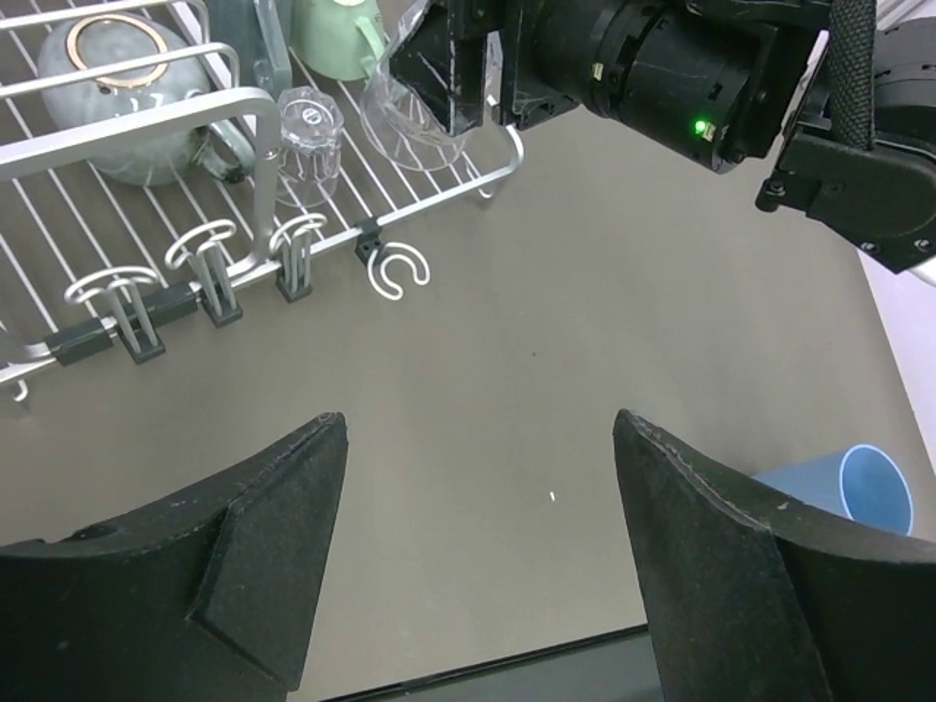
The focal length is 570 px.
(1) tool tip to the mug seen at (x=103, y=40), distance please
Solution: 36.4 cm.
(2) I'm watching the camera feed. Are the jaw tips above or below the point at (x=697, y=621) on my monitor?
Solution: Above.
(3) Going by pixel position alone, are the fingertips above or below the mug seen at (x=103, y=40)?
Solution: Below.
